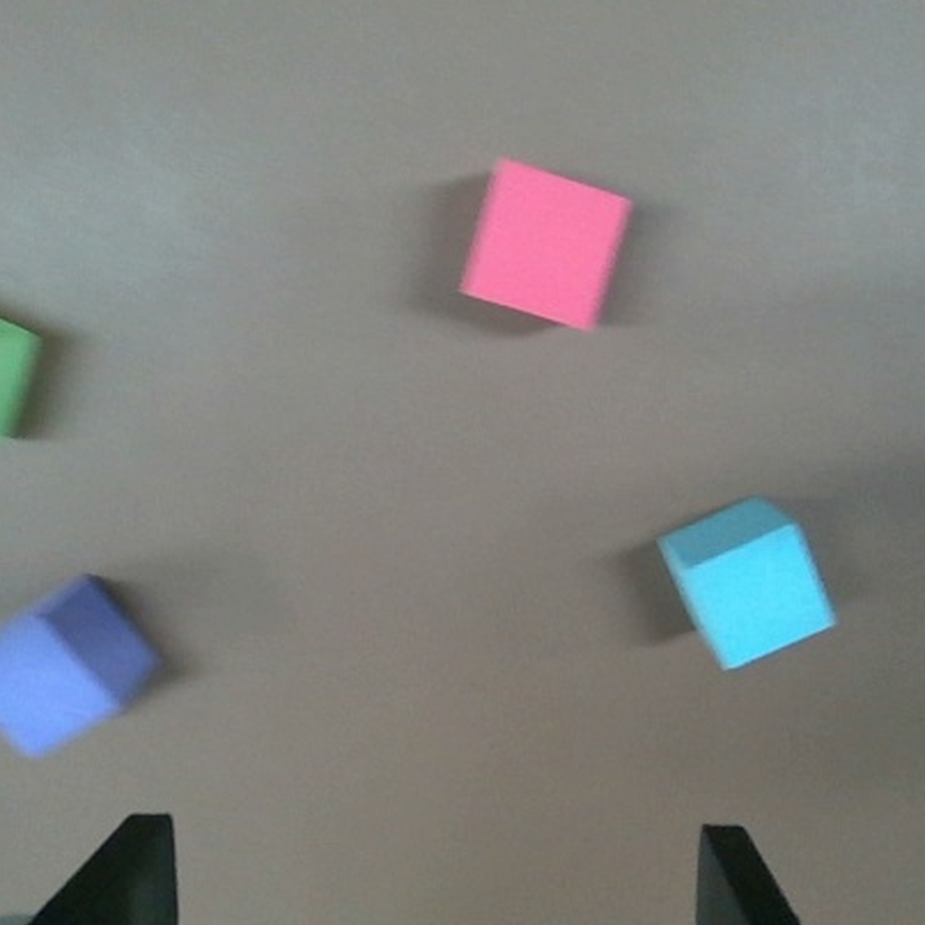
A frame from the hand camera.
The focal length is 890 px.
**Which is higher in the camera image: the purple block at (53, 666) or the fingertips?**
The purple block at (53, 666)

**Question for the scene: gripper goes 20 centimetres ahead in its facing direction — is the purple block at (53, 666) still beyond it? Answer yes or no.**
Yes

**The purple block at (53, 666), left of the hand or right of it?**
left

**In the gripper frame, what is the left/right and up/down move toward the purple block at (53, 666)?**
Left by 21.1 centimetres, down by 3.1 centimetres

